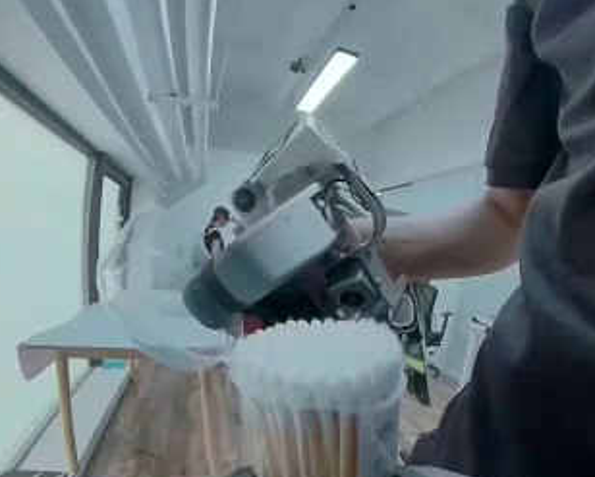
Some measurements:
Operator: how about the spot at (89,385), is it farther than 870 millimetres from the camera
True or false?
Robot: true
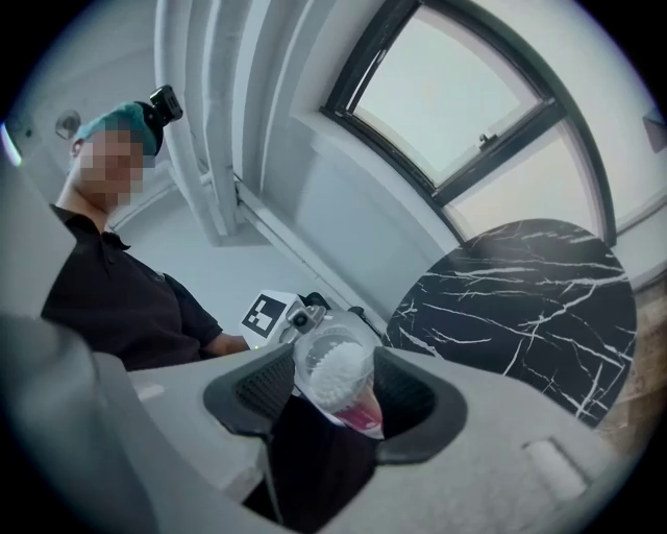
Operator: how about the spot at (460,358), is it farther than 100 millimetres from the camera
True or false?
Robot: true
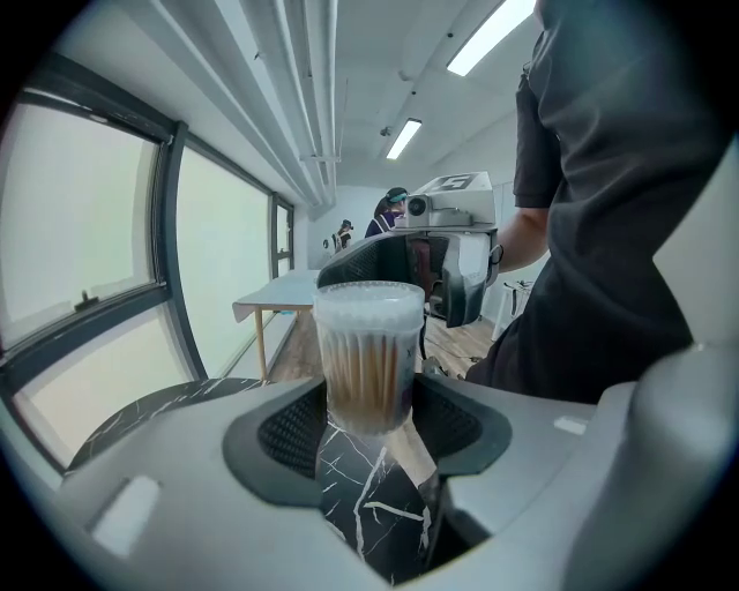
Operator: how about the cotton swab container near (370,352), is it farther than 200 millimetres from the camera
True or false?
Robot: false
